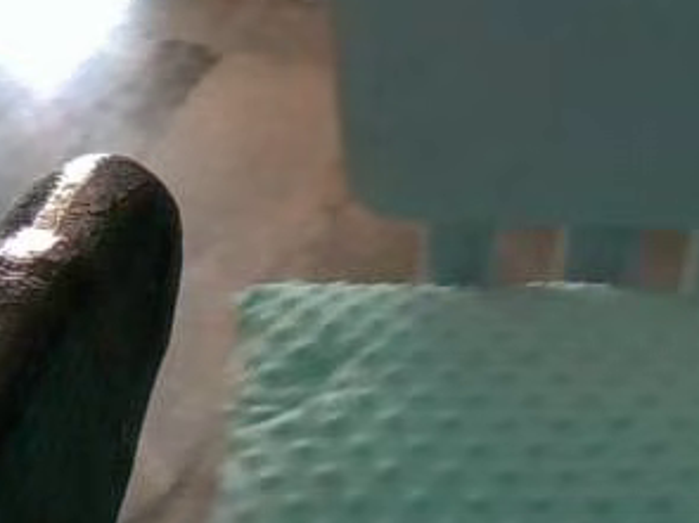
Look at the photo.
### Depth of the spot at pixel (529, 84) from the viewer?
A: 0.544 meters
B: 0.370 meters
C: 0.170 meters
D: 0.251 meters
A: 0.544 meters

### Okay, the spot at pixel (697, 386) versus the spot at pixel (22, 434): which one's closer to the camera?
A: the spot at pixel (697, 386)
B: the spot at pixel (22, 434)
B: the spot at pixel (22, 434)

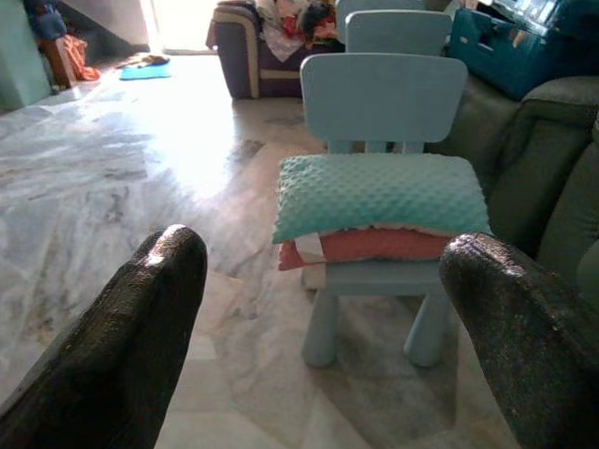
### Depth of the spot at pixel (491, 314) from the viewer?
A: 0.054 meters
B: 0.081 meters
B: 0.081 meters

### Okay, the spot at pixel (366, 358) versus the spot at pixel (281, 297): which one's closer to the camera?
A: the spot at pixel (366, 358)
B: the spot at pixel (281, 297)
A: the spot at pixel (366, 358)

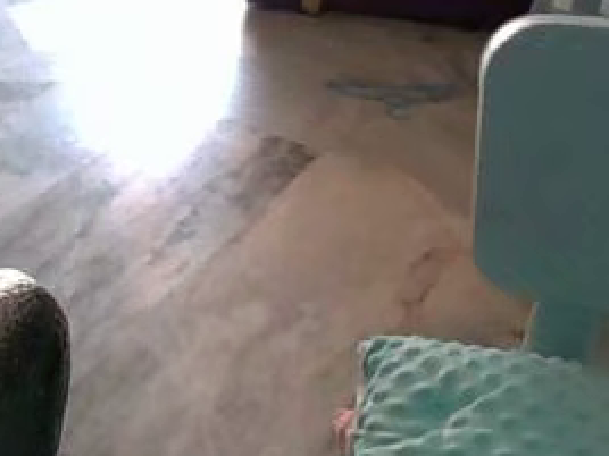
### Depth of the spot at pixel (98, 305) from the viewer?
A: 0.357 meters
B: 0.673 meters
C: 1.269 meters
C: 1.269 meters

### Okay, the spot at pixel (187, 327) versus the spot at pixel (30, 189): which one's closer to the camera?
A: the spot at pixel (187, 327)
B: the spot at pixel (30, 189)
A: the spot at pixel (187, 327)

